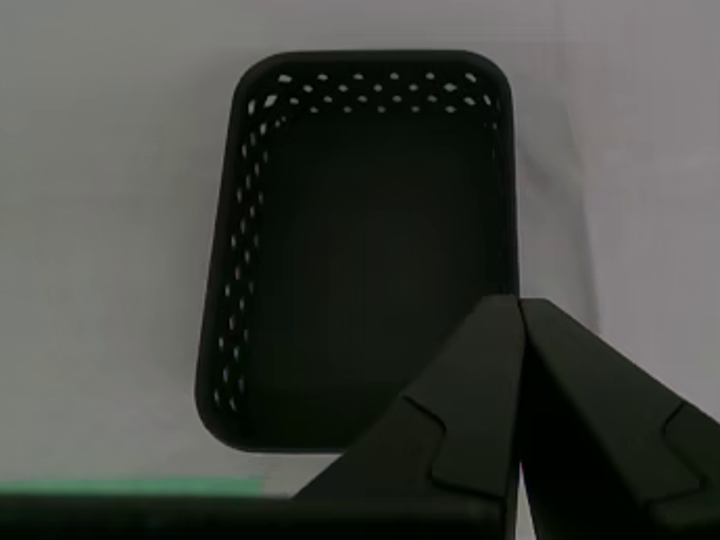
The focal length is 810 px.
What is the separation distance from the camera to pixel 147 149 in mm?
456

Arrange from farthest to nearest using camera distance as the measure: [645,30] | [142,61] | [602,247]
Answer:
1. [142,61]
2. [645,30]
3. [602,247]

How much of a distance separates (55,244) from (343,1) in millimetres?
210

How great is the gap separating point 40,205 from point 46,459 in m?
0.13

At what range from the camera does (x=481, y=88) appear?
401mm

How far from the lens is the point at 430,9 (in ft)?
1.52

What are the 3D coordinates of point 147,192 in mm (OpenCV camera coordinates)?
(-113, -42, 447)

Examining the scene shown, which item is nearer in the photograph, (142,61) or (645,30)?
(645,30)

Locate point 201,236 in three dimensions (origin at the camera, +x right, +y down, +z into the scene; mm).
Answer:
(-82, -18, 435)

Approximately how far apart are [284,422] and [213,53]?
21.7cm

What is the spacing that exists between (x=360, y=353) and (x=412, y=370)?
27mm

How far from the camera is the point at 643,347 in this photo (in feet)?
1.27

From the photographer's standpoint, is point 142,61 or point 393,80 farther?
point 142,61

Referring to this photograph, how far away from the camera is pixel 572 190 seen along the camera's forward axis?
0.42 metres

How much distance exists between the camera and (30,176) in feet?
1.51

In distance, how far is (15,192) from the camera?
457mm

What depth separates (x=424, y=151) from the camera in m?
0.43

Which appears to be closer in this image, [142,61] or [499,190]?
[499,190]

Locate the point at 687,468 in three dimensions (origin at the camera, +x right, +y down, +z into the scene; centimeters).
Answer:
(2.5, 1.5, 6.1)

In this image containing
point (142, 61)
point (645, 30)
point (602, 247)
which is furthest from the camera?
point (142, 61)

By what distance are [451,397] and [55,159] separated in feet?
1.41

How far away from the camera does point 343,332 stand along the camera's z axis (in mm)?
407

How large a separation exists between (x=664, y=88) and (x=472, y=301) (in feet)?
0.53
